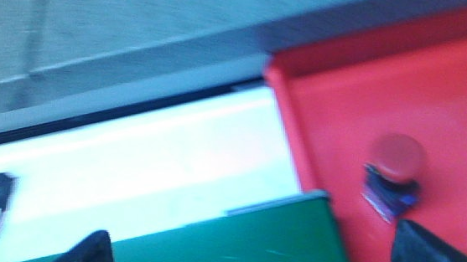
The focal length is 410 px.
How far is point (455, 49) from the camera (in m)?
0.442
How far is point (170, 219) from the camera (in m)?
0.384
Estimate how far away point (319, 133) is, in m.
0.411
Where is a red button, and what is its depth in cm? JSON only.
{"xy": [397, 154], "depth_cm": 29.9}
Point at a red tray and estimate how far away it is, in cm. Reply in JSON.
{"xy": [434, 79], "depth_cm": 42.6}
